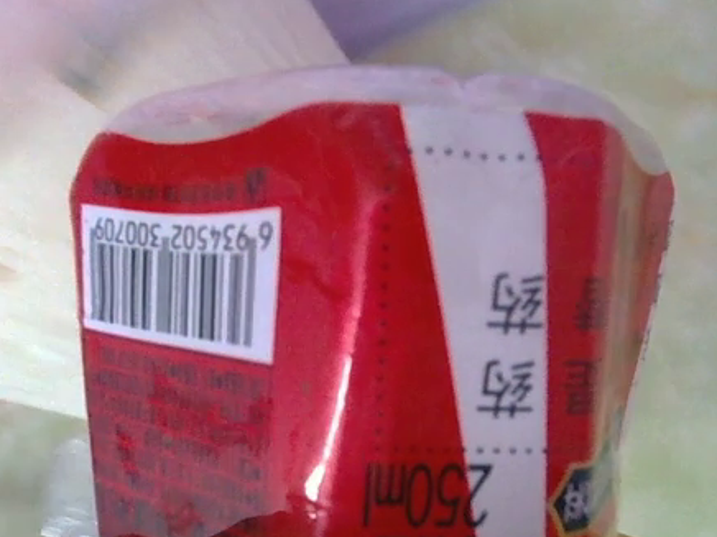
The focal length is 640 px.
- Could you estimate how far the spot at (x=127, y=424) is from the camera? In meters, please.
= 0.062
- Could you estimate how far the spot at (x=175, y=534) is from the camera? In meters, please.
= 0.060
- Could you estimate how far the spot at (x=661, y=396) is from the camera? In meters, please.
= 0.276
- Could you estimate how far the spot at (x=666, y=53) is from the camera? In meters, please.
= 0.353
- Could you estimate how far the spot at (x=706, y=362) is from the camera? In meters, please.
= 0.274
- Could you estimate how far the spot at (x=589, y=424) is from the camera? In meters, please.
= 0.056
